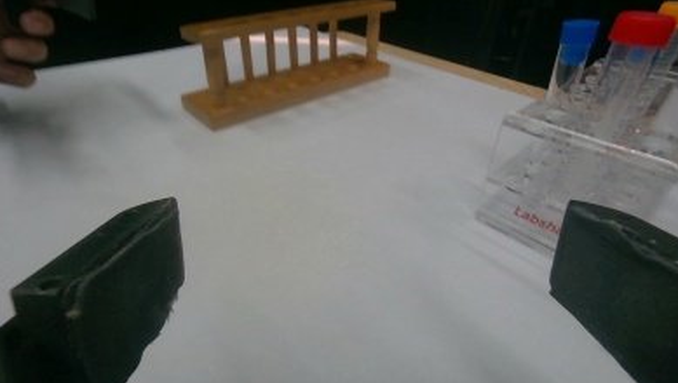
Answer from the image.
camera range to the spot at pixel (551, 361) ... 170 mm
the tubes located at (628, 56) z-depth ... 169 mm
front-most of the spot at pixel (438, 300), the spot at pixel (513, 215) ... the spot at pixel (438, 300)
